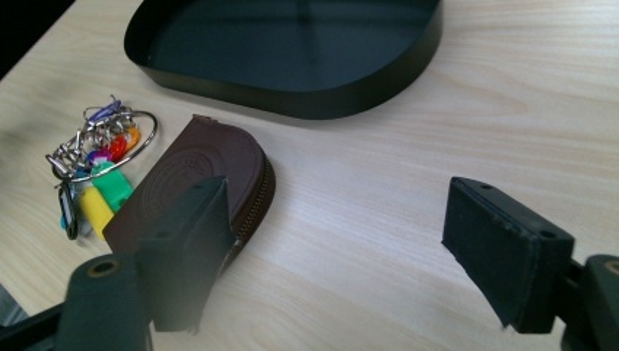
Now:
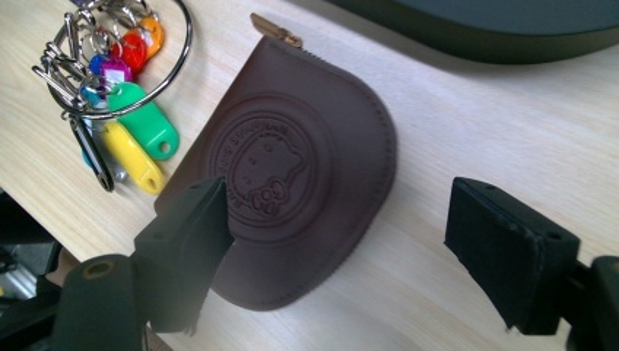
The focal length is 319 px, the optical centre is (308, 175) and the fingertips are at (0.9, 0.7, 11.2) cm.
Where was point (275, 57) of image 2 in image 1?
[197, 127]
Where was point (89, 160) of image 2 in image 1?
[65, 217]
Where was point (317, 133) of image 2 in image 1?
[215, 160]
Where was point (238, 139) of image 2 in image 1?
[167, 172]
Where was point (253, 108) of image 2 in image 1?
[179, 153]
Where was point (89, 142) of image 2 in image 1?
[69, 204]
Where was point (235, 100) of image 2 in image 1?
[169, 152]
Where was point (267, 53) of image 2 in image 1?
[193, 125]
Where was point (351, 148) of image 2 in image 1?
[233, 164]
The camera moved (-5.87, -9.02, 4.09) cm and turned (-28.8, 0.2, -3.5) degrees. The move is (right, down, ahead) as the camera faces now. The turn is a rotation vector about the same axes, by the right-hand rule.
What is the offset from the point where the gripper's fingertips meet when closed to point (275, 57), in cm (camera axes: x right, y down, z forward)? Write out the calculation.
In image 1: (197, 127)
Lens distortion: small
Without the rotation = (197, 127) rotated by (28.8, -0.2, 3.5) degrees = (177, -78)
Shift in y = -78 - 57 = -135 px
Pixels from centre = -78 - 175 = -253 px
Depth = (focal length × move down - pixels from centre × move ahead) / shift = (319 × (-9.02) - (-253) × 4.09) / (-135) = (-2877.38 - (-1034.77)) / (-135) = -1842.61 / (-135) = 13.6 cm
Right of the camera = (x - centre x) × depth / focal length = (275 - 308) × 13.6 / 319 = -1.4 cm
Down from the camera = (y - centre y) × depth / focal length = (57 - 175) × 13.6 / 319 = -5.0 cm
Offset = (right, down, depth) - fingertips = (-1.4, -5.0, 13.6) - (0.9, 0.7, 11.2) = (-2.3, -5.7, 2.4) cm
Would closing now pinch that exact spot? no
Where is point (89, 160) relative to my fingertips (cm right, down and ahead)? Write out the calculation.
In image 1: (65, 217)
Lens distortion: small
Without the rotation = (65, 217) rotated by (28.8, -0.2, 3.5) degrees = (47, 34)
Shift in y = 34 - 160 = -126 px
Pixels from centre = 34 - 175 = -141 px
Depth = (focal length × move down - pixels from centre × move ahead) / shift = (319 × (-9.02) - (-141) × 4.09) / (-126) = (-2877.38 - (-576.69)) / (-126) = -2300.69 / (-126) = 18.3 cm
Right of the camera = (x - centre x) × depth / focal length = (89 - 308) × 18.3 / 319 = -12.6 cm
Down from the camera = (y - centre y) × depth / focal length = (160 - 175) × 18.3 / 319 = -0.9 cm
Offset = (right, down, depth) - fingertips = (-12.6, -0.9, 18.3) - (0.9, 0.7, 11.2) = (-13.5, -1.6, 7.1) cm
Would closing now pinch that exact spot? no
